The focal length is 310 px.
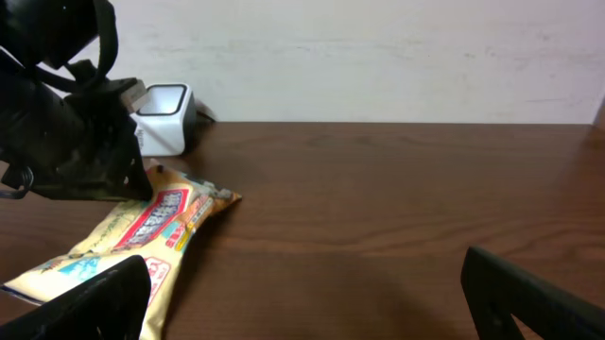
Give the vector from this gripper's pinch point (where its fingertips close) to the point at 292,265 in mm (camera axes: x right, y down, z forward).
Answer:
(-7, 61, 206)

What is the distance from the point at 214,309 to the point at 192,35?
0.46m

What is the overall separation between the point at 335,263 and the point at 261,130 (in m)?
0.34

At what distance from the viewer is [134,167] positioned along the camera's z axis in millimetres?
289

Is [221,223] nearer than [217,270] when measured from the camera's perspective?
No

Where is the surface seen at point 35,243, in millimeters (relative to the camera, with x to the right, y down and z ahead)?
(-290, 82, 333)

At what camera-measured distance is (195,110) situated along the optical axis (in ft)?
1.81

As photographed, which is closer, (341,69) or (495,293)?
(495,293)

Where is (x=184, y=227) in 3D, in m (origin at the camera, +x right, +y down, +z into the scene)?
(-0.111, 0.056, 0.295)

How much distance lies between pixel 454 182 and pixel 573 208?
0.13 metres

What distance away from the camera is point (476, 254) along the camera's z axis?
0.287ft

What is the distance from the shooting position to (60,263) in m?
0.26

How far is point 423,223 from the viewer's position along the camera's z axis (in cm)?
35.0

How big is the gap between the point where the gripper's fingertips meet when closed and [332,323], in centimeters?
18.1

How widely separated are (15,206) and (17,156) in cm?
25.7

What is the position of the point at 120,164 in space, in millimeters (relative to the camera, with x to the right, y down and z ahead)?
(-153, -3, 260)

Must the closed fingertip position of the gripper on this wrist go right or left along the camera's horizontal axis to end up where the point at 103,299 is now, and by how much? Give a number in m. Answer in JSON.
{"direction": "left", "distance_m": 0.045}

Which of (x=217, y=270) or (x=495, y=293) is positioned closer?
(x=495, y=293)

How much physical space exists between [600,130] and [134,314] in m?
0.76

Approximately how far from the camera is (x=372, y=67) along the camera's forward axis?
548 mm

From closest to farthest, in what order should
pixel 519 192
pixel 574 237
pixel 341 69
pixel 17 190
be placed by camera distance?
pixel 17 190 < pixel 574 237 < pixel 519 192 < pixel 341 69

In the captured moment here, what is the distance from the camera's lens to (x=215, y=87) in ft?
1.90

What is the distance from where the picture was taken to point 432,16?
0.50 meters

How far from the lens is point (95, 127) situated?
253 mm

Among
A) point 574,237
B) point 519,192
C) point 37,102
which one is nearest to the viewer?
point 37,102

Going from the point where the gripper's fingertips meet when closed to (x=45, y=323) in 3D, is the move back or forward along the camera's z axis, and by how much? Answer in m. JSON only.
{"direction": "back", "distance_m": 0.037}

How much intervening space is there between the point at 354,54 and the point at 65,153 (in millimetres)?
453
